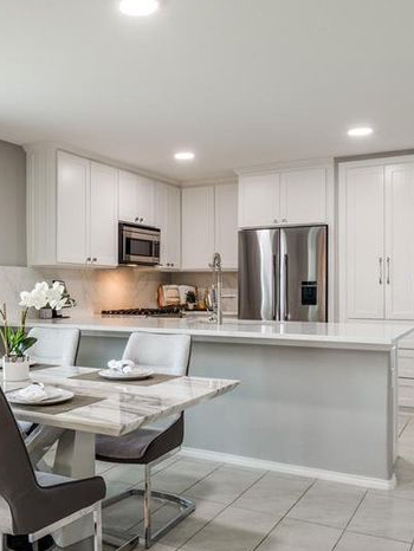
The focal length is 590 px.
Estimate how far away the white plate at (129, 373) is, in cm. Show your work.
Edges: (98, 375), (154, 373)
Physical size ~ 26.0 cm
Size in the image = sqrt((154 - 98)**2 + (375 - 373)**2) = 56 px
Depth = focal length * physical size / size in the image = 590 * 26.0 / 56 = 273.9 cm
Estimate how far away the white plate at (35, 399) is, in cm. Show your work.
Edges: (6, 396), (74, 396)
Physical size ~ 26.0 cm
Size in the image = 74 - 6 = 68 px
Depth = focal length * physical size / size in the image = 590 * 26.0 / 68 = 225.6 cm
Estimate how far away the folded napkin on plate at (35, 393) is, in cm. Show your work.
Edges: (8, 400), (57, 389)
Physical size ~ 19.3 cm
Size in the image = sqrt((57 - 8)**2 + (400 - 389)**2) = 50 px
Depth = focal length * physical size / size in the image = 590 * 19.3 / 50 = 227.7 cm
